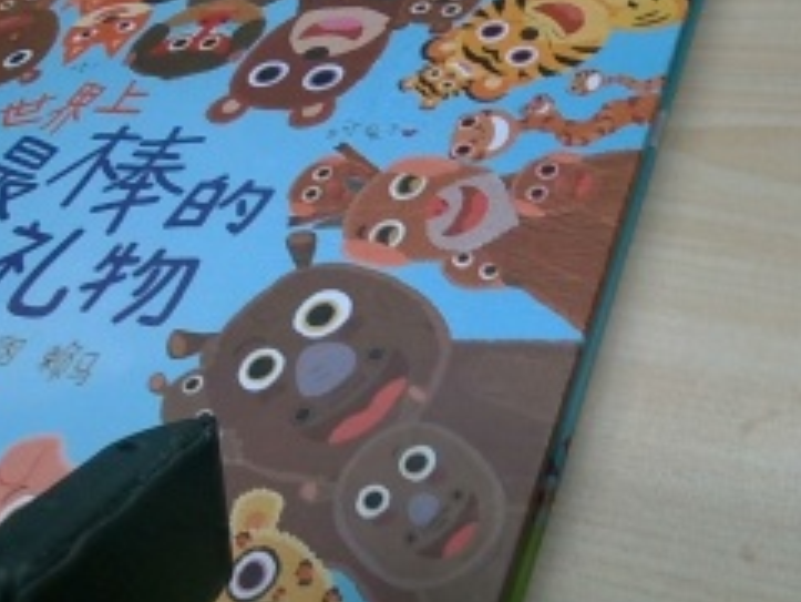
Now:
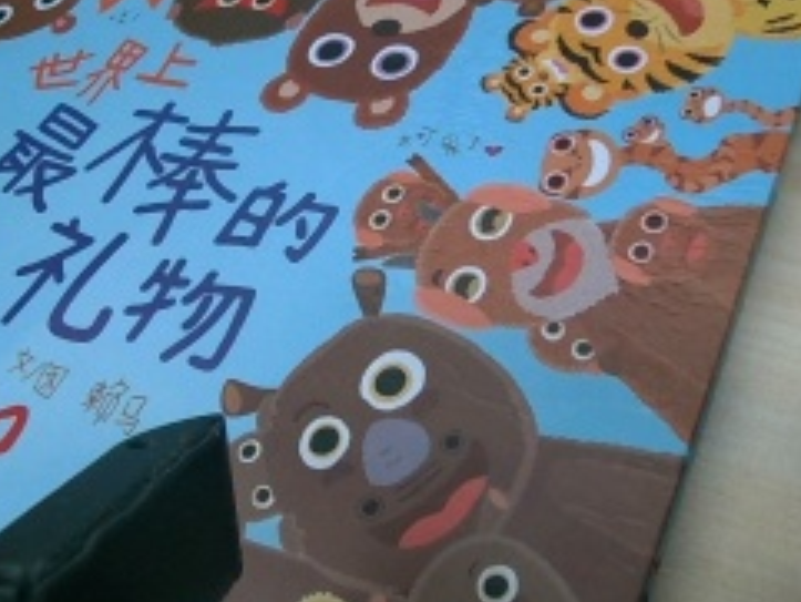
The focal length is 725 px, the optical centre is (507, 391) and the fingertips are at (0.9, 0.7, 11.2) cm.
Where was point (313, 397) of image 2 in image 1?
[251, 335]
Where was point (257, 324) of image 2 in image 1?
[201, 284]
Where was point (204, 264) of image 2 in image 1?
[153, 244]
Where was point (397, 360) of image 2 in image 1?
[326, 298]
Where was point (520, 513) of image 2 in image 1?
[436, 403]
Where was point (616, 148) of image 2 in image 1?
[514, 120]
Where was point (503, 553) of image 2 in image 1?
[423, 436]
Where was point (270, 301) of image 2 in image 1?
[213, 265]
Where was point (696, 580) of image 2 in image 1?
[602, 453]
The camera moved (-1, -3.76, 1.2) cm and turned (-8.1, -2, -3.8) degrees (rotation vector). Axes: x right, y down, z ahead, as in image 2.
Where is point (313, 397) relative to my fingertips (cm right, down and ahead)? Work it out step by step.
Match in image 1: (251, 335)
Lens distortion: small
Corrected for the turn = (251, 335) rotated by (8.1, 2, 3.8) degrees = (281, 215)
Shift in y = 215 - 397 = -182 px
Pixels from centre = 215 - 391 = -176 px
Depth = (focal length × move down - pixels from centre × move ahead) / shift = (725 × (-3.76) - (-176) × 1.2) / (-182) = (-2726 - (-211.2)) / (-182) = -2514.8 / (-182) = 13.8 cm
Right of the camera = (x - centre x) × depth / focal length = (313 - 507) × 13.8 / 725 = -3.7 cm
Down from the camera = (y - centre y) × depth / focal length = (397 - 391) × 13.8 / 725 = 0.1 cm
Offset = (right, down, depth) - fingertips = (-3.7, 0.1, 13.8) - (0.9, 0.7, 11.2) = (-4.6, -0.6, 2.6) cm
Between the fingers? no
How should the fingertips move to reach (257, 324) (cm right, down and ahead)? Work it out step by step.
Match in image 1: (201, 284)
Lens distortion: small
Corrected for the turn = (201, 284) rotated by (8.1, 2, 3.8) degrees = (232, 159)
Shift in y = 159 - 324 = -165 px
Pixels from centre = 159 - 391 = -232 px
Depth = (focal length × move down - pixels from centre × move ahead) / shift = (725 × (-3.76) - (-232) × 1.2) / (-165) = (-2726 - (-278.4)) / (-165) = -2447.6 / (-165) = 14.8 cm
Right of the camera = (x - centre x) × depth / focal length = (257 - 507) × 14.8 / 725 = -5.1 cm
Down from the camera = (y - centre y) × depth / focal length = (324 - 391) × 14.8 / 725 = -1.4 cm
Offset = (right, down, depth) - fingertips = (-5.1, -1.4, 14.8) - (0.9, 0.7, 11.2) = (-6.0, -2.1, 3.6) cm
Between the fingers? no
